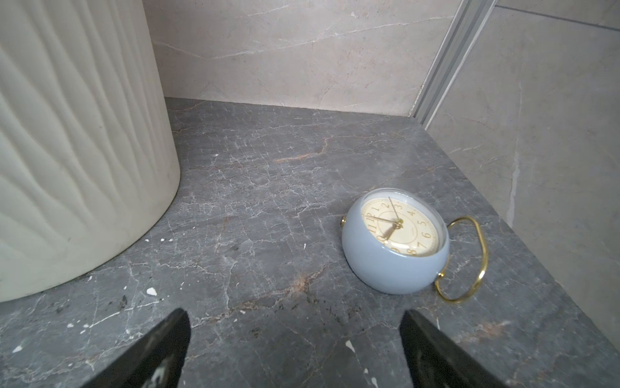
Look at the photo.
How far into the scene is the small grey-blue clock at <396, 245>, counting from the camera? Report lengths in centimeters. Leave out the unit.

17.0

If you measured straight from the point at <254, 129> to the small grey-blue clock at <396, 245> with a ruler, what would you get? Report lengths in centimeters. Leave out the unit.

27.2

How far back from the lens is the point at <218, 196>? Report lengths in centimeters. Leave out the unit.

25.1

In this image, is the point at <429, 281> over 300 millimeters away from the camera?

No.

